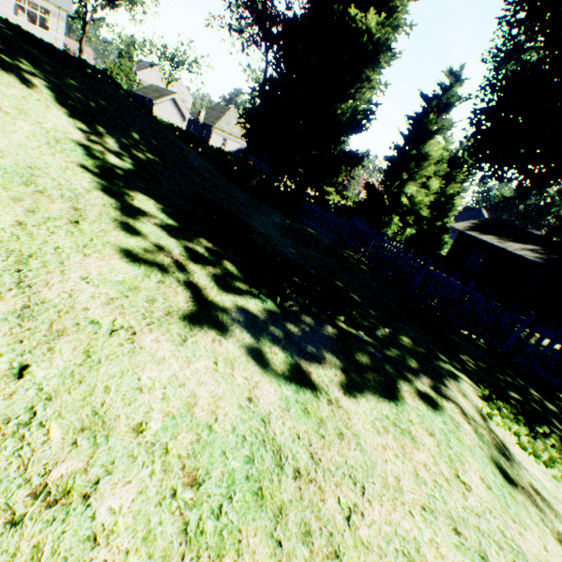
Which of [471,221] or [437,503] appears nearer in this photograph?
[437,503]

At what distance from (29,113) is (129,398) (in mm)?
3991

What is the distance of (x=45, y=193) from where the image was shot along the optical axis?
8.59 feet

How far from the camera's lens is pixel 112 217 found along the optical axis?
2897 mm

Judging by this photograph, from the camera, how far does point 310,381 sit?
236 centimetres

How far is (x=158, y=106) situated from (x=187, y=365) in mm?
53043

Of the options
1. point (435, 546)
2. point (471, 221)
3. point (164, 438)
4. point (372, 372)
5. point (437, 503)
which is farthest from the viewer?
point (471, 221)

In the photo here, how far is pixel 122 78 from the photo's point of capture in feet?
225

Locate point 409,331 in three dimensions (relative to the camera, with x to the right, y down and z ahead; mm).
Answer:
(2003, 789, 4651)

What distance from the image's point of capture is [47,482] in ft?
3.46

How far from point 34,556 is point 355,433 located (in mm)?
1727

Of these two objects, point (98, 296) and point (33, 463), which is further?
point (98, 296)

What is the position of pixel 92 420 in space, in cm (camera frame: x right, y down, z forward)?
(-80, 59, 129)

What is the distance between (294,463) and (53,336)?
1417 millimetres

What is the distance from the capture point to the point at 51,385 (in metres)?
1.33

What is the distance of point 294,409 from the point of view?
6.57 feet

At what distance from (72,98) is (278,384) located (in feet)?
17.8

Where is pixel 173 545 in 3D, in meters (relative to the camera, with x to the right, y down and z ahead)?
(-0.38, 0.94, 1.08)

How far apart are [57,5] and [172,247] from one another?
44000mm

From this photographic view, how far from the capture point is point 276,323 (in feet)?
9.34

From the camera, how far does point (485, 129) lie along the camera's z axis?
19262mm

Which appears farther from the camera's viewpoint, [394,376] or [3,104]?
[3,104]

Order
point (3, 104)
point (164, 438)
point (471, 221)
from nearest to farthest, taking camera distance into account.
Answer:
1. point (164, 438)
2. point (3, 104)
3. point (471, 221)
